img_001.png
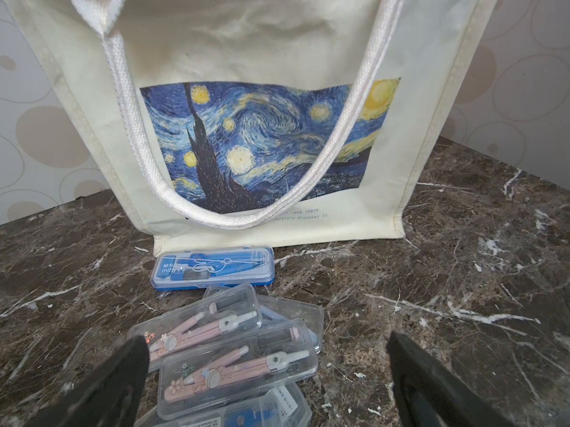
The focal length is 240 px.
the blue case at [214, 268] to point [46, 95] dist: 39.2 cm.
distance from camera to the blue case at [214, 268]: 30.2 cm.
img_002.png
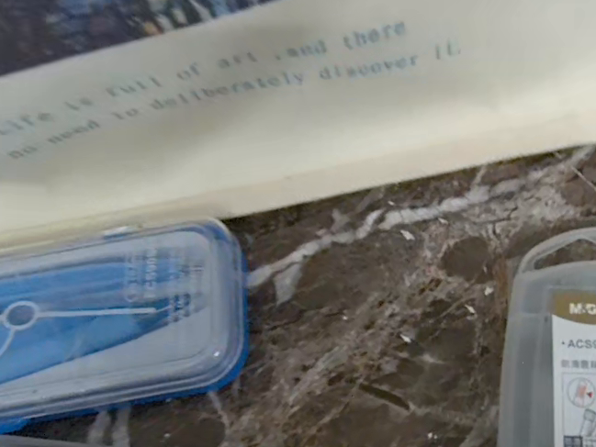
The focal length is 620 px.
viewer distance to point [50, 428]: 20.6 cm.
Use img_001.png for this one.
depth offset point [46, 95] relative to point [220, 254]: 4.8 cm.
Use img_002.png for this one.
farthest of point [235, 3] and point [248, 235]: Point [248, 235].
